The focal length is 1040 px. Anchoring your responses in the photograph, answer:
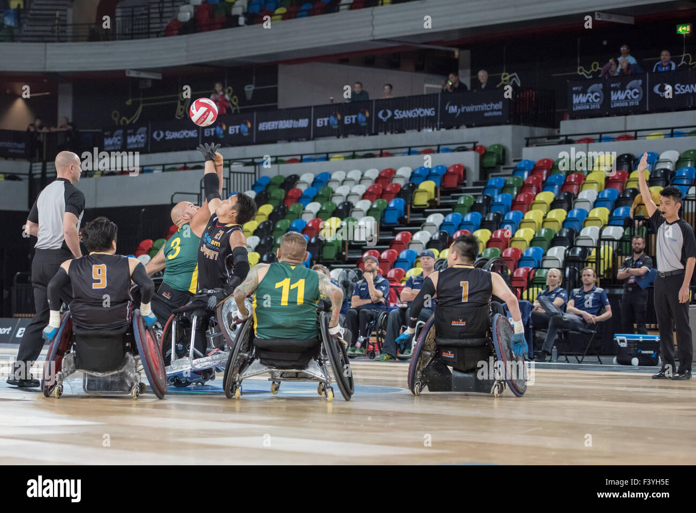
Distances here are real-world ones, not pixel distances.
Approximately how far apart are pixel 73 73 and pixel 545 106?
1652 cm

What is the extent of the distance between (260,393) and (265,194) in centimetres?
1623

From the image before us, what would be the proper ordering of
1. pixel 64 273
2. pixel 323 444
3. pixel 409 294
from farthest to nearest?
pixel 409 294
pixel 64 273
pixel 323 444

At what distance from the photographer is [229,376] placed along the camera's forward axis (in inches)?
304

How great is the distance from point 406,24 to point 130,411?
2146 centimetres

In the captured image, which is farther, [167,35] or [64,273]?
[167,35]

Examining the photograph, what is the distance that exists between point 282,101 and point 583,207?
48.6ft

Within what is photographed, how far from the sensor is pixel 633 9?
2375 centimetres

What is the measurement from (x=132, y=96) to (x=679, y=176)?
22131mm

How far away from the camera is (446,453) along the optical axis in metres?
4.71

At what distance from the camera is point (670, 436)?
5453mm

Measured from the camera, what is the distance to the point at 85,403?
730 centimetres

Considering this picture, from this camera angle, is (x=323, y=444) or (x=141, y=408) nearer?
(x=323, y=444)

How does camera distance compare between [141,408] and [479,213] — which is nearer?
[141,408]

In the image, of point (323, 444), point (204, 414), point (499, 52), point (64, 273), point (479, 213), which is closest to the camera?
point (323, 444)

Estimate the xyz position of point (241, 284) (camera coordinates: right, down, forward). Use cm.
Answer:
(-81, 21, 785)

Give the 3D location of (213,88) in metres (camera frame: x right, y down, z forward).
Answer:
(-4.33, -5.41, 33.47)

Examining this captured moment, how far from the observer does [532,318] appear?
48.9 ft

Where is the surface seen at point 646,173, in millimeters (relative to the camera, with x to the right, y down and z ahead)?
(5156, -1424, 17969)

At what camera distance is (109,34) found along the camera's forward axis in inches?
1283

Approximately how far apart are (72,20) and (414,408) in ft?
97.5

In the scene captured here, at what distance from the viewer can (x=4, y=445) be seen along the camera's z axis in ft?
15.8

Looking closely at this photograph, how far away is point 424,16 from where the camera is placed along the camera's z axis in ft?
86.5
